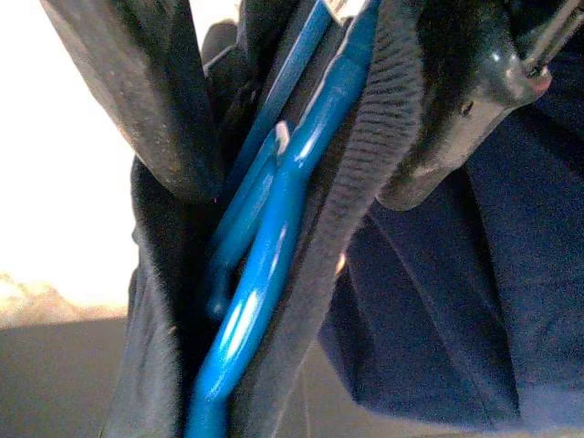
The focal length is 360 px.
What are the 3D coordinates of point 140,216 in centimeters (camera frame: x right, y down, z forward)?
(-3.2, -0.1, 7.6)

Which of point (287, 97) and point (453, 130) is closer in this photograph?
point (453, 130)

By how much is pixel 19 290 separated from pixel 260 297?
1209mm

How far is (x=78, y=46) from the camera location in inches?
2.06

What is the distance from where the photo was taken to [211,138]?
7.9 centimetres

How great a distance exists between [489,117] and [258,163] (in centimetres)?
4.4

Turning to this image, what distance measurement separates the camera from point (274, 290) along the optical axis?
6.5cm

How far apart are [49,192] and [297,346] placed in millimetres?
982

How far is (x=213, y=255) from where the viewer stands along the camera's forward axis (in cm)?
8.3

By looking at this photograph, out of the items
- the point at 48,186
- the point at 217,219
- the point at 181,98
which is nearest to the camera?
the point at 181,98

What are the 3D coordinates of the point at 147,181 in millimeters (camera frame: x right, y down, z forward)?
(-33, -9, 80)

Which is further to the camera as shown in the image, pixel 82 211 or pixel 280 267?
pixel 82 211

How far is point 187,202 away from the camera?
87 mm

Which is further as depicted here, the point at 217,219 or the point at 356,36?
the point at 217,219

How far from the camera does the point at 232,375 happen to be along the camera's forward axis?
6.6 centimetres

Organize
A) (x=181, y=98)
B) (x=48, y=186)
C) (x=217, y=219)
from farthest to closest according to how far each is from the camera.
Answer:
(x=48, y=186)
(x=217, y=219)
(x=181, y=98)

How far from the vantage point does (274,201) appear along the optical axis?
6.7cm

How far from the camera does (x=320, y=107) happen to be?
0.07 meters

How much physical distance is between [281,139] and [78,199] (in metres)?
0.94

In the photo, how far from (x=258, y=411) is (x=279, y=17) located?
0.10 meters

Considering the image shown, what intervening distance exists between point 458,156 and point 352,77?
2.4 centimetres

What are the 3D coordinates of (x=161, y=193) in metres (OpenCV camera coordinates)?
(-0.031, -0.007, 0.084)

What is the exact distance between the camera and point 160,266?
0.247 ft
